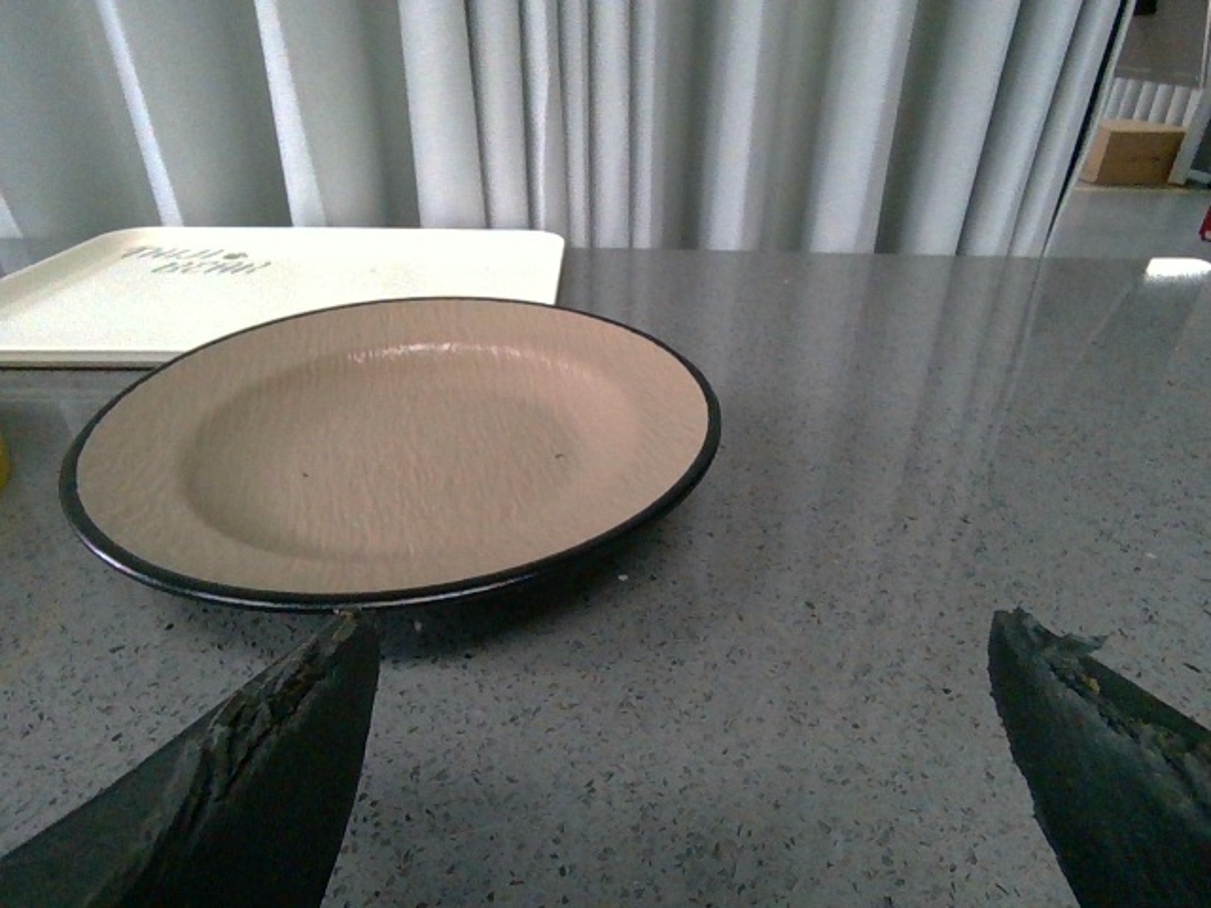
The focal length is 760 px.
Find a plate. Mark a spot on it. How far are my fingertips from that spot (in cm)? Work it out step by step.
Where the fingertips would meet: pixel (665, 632), depth: about 10.0 cm
Plate: pixel (114, 521), depth: about 21.7 cm
Ahead = object depth - fingertip depth = 21.7 - 10.0 = 11.7 cm
Right of the fingertips: about -15.0 cm
Down from the fingertips: about -0.6 cm
Straight-line distance = sqrt(ahead^2 + right^2 + down^2) = sqrt(11.7^2 + (-15.0)^2 + (-0.6)^2) = 19.0 cm
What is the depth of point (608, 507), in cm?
23.8
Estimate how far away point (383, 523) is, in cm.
27.0
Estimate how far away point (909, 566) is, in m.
0.280
